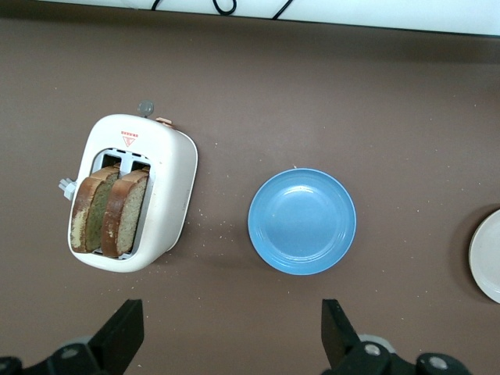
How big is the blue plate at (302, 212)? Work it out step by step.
True span ≈ 19.7 cm
Opposite edges: (248, 221), (355, 221)
Span in the image = 355 - 248 = 107 px
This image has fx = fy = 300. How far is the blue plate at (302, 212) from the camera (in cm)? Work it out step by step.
Depth = focal length · true span / span in the image = 300 · 19.7 / 107 = 55.2 cm
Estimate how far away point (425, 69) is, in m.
0.567
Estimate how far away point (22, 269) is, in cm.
58.5
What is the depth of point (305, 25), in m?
0.562
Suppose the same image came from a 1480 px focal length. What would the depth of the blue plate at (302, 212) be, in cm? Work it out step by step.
Depth = focal length · true span / span in the image = 1480 · 19.7 / 107 = 272.5 cm
